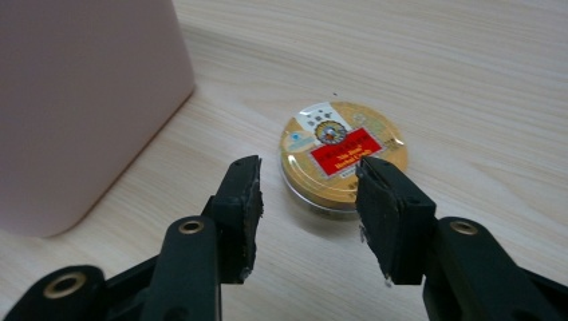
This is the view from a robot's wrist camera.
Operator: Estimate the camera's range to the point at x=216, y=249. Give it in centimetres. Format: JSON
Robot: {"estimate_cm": 6.2}
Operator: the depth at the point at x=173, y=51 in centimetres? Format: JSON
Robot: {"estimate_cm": 18.1}
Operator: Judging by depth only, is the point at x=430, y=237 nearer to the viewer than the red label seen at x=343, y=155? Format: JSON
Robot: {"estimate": true}
